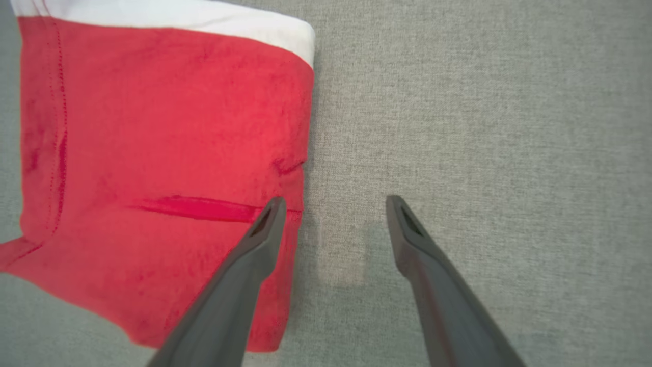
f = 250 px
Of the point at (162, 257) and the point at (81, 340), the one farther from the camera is the point at (81, 340).
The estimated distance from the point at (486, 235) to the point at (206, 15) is eighteen centimetres.
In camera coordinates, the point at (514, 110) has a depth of thirteen centimetres.
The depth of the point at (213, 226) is twelve centimetres.
